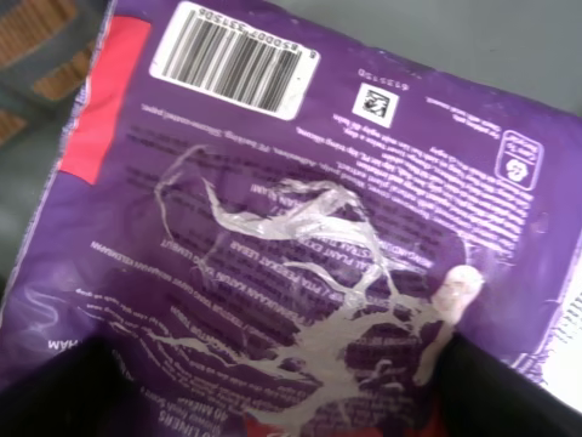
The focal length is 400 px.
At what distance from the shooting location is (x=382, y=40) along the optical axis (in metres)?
0.144

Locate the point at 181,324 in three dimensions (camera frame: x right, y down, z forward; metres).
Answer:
(-0.022, 0.021, 0.077)

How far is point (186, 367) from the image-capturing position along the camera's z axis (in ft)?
0.259

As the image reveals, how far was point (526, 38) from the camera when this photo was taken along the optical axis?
0.144 metres

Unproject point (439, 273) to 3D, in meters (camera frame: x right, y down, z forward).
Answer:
(0.029, 0.011, 0.079)

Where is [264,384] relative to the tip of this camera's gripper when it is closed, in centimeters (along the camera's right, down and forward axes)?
(0.1, 0.0, -1.5)

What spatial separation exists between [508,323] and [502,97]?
0.047 metres

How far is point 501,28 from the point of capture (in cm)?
14.4

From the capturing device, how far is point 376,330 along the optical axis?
0.079m

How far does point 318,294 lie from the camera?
7.7cm

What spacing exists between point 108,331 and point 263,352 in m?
0.032

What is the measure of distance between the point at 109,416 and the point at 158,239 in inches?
1.63

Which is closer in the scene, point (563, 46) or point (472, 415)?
point (472, 415)

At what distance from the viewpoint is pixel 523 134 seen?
0.083 metres

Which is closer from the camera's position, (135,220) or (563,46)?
(135,220)

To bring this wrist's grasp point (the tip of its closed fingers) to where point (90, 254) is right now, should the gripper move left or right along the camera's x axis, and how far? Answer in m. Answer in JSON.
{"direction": "left", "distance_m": 0.034}

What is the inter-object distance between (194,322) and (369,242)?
0.124 ft

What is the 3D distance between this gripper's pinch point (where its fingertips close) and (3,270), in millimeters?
109

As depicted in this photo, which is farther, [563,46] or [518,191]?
[563,46]

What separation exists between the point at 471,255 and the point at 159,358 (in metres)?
0.066

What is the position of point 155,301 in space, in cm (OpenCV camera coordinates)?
(-2.7, 1.7, 7.7)

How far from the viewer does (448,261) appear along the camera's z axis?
7.9 cm

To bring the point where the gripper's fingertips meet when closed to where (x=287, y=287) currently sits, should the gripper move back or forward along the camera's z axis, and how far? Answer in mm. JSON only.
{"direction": "back", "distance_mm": 18}

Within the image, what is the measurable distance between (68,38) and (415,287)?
11.0 cm

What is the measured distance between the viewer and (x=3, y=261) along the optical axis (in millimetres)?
138
